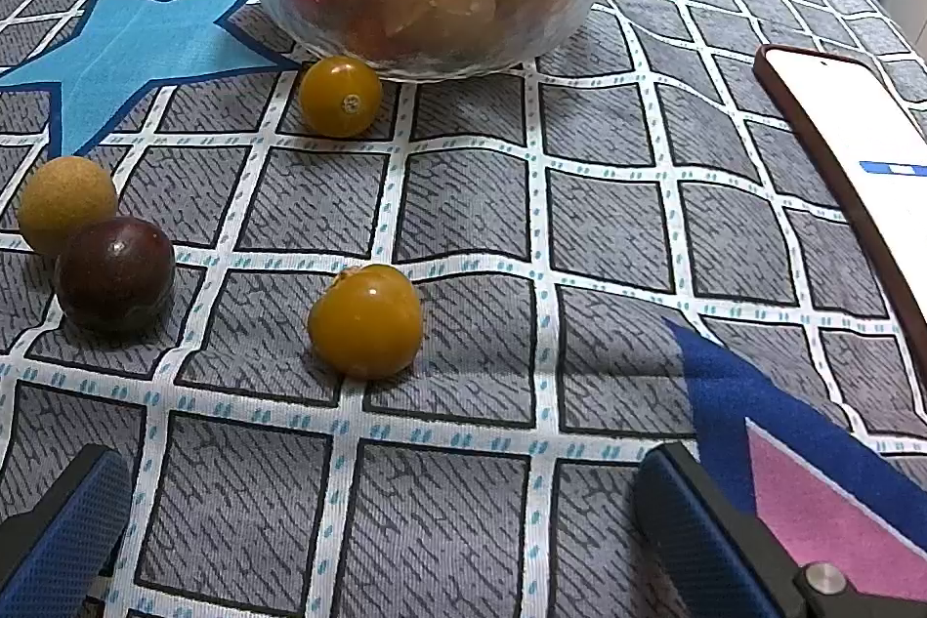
Turn the picture a quarter turn counterclockwise: would the tan round fruit @ (72, 193) be below or above the yellow fruit @ (365, 321)?
a: above
b: below
b

If the photo were rotated 360 degrees, which side would the tan round fruit @ (72, 193) end up on, left or right?
a: right
b: left
b

If this photo were flipped upside down, would the yellow fruit @ (365, 321) appear below the tan round fruit @ (72, 193)?
a: no
b: yes
a

If you scatter-plot the objects' pixel coordinates on matplotlib's default y-up axes without inverting them, which of the yellow fruit @ (365, 321) or the tan round fruit @ (72, 193) is plotted lower?
a: the yellow fruit
b: the tan round fruit
b

